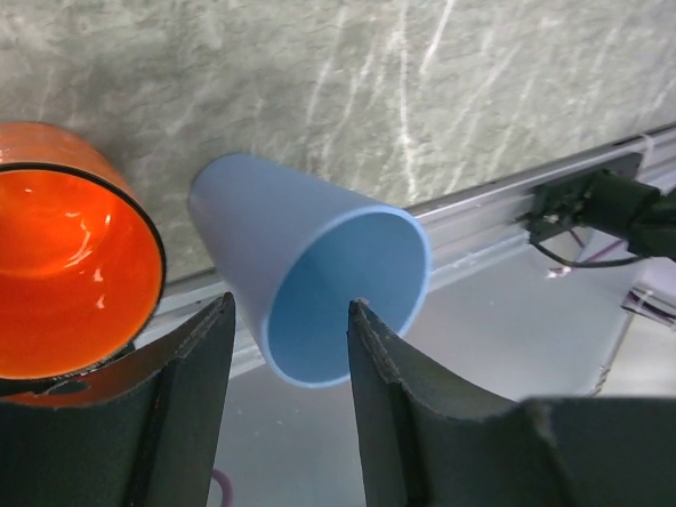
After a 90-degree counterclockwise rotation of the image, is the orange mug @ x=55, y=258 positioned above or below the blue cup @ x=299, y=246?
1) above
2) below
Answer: 2
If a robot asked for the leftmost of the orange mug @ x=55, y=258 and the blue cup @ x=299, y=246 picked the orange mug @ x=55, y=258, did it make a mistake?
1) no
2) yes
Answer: 1
